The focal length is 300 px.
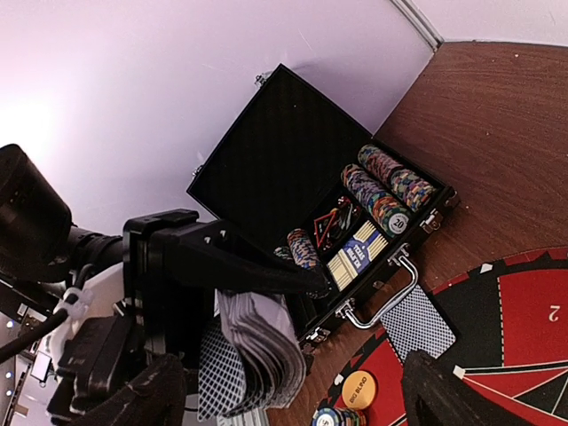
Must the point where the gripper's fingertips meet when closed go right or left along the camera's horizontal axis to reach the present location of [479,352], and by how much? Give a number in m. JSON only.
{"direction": "right", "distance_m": 0.174}

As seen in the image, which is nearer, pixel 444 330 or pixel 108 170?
pixel 444 330

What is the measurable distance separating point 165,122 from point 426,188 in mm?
460

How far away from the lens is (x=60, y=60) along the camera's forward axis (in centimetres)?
41.1

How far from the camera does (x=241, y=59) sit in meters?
0.503

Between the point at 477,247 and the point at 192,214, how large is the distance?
281mm

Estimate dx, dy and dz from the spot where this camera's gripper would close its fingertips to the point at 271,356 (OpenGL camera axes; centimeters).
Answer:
(-0.8, -0.4, -2.0)

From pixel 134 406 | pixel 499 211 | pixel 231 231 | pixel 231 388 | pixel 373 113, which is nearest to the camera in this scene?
pixel 134 406

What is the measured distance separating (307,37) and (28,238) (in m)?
0.546

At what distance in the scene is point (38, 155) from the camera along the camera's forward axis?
0.474 metres

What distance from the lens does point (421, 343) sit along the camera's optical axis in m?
0.274

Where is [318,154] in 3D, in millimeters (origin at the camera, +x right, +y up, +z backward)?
(52, 97, -519)

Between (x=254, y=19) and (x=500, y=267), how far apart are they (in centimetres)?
53.7

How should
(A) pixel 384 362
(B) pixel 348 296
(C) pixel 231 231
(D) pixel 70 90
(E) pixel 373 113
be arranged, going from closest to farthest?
(C) pixel 231 231 < (A) pixel 384 362 < (B) pixel 348 296 < (D) pixel 70 90 < (E) pixel 373 113

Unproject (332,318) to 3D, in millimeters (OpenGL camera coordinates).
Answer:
(57, -138, -368)

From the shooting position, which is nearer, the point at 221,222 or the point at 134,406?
the point at 134,406

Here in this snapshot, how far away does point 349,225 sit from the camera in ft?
1.466

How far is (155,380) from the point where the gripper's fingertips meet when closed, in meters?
0.045

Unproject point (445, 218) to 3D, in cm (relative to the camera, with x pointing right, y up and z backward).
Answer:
(19.0, -1.0, -33.0)

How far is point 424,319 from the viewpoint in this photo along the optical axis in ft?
0.935

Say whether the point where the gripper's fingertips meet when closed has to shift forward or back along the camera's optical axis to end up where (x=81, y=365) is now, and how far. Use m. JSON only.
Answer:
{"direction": "back", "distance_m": 0.021}

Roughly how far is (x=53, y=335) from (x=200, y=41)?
530mm

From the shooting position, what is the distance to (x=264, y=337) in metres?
0.113

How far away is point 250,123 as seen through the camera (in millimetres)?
522

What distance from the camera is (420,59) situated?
1.830ft

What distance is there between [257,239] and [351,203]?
19.6 centimetres
